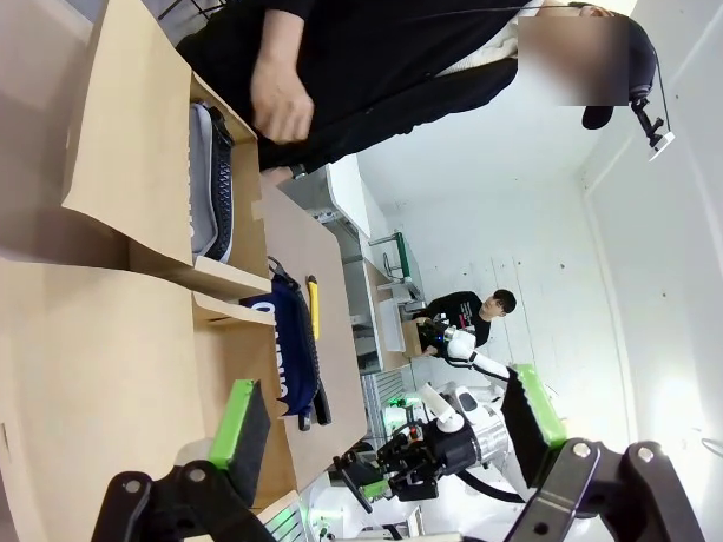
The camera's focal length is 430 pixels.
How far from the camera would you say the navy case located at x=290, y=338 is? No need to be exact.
About 660 mm

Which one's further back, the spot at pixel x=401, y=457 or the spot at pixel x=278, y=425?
The spot at pixel x=401, y=457

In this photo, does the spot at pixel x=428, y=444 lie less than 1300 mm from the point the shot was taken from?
Yes

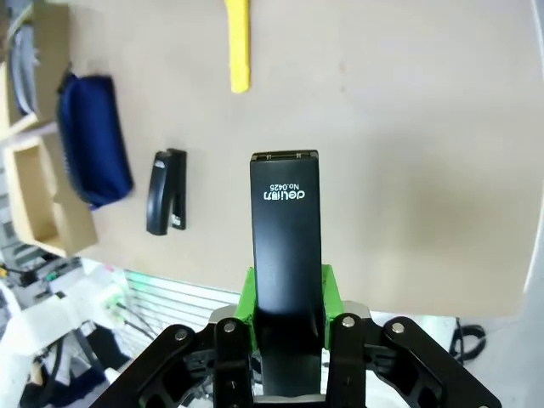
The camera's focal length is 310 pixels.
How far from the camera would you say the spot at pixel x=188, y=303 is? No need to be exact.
About 723 mm

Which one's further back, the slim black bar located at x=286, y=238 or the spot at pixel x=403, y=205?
The spot at pixel x=403, y=205

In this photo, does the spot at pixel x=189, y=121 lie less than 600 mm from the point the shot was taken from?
Yes

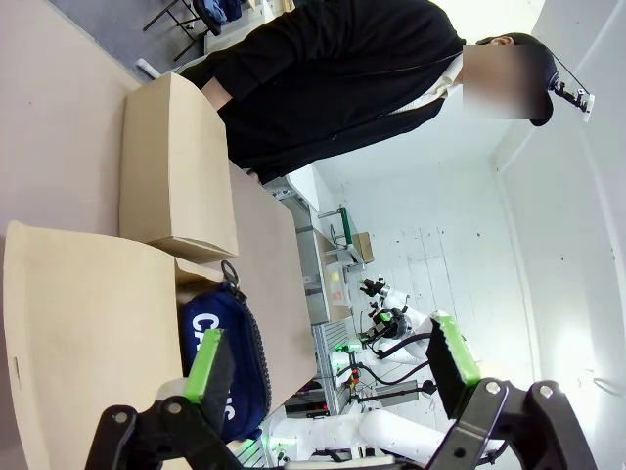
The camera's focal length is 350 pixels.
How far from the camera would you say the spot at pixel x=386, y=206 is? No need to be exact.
About 3526 mm

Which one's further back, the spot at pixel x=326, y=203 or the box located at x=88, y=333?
The spot at pixel x=326, y=203

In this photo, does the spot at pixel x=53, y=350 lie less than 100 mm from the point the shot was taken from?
No

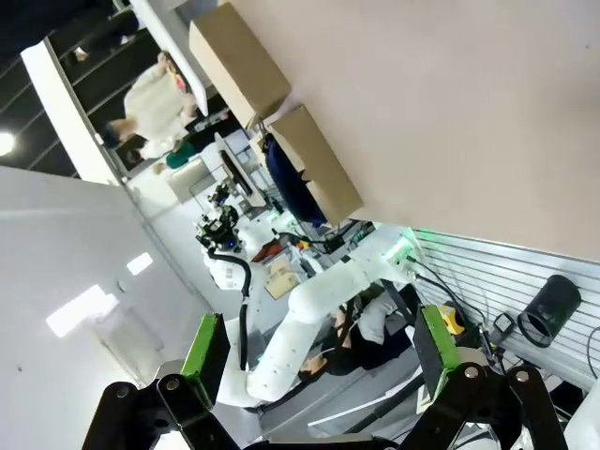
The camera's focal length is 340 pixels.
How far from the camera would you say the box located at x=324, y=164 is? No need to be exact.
About 660 mm

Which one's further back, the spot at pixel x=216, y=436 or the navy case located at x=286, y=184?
The navy case located at x=286, y=184

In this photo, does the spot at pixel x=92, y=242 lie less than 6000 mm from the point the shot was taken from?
Yes

